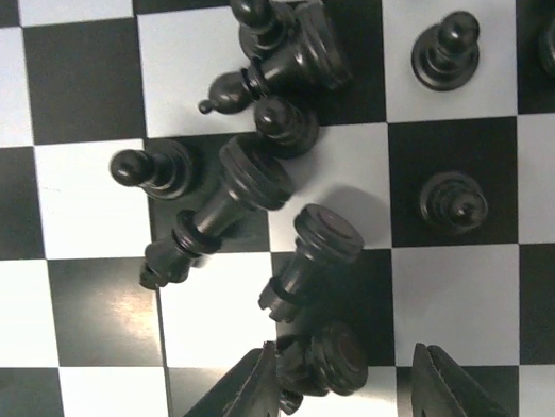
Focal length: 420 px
**i wonder if the pawn at 447,49 is wider than 3 centimetres**
Nope

